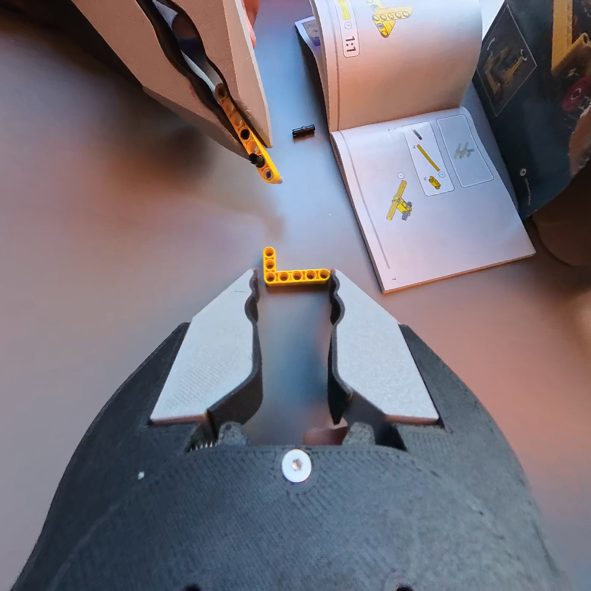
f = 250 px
As for the grey bench near <96, 255> and point <187, 414>, the farther away is the grey bench near <96, 255>.
From the lens, the open instruction booklet near <448, 207> is about 6.4in away.
Along the camera's viewing axis, the spare black pin near <303, 130> is 6.9in out.
